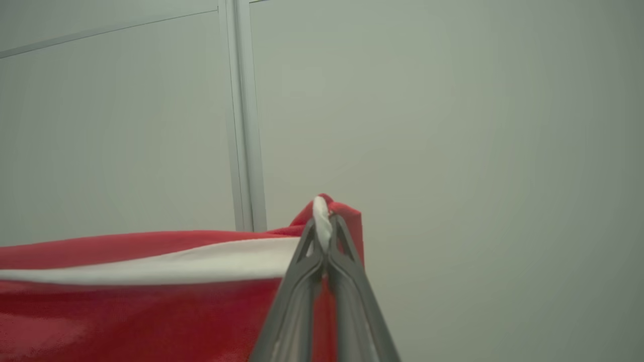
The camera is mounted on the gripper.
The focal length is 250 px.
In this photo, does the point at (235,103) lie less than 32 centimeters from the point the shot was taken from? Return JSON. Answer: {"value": false}
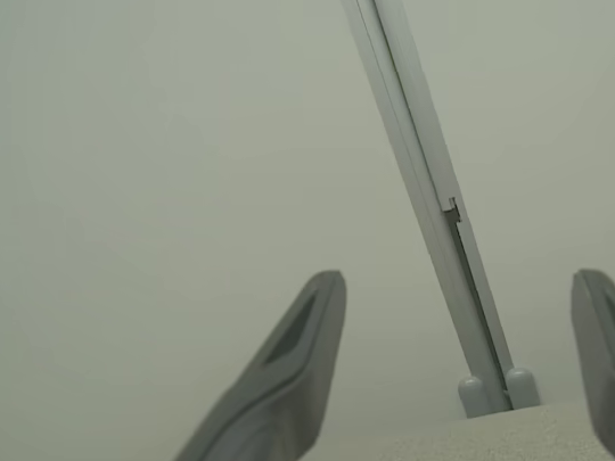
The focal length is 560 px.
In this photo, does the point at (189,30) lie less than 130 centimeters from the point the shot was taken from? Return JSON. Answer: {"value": true}
